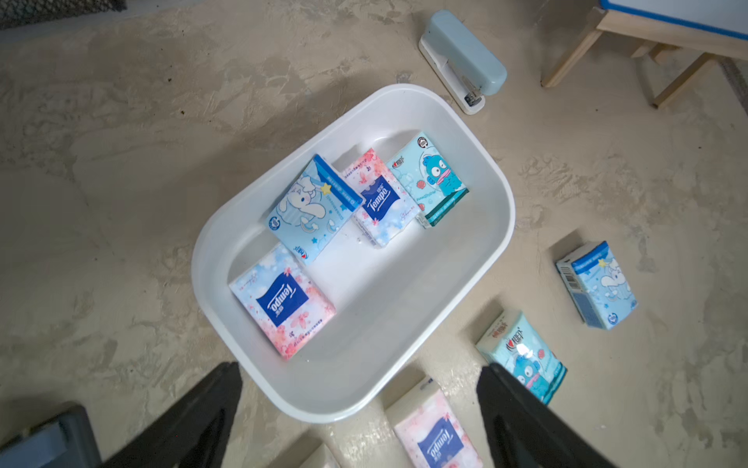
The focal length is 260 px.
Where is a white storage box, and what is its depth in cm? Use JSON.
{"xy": [393, 289], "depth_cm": 25.6}
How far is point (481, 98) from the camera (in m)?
0.30
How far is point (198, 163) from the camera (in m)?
0.24
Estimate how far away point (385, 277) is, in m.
0.26
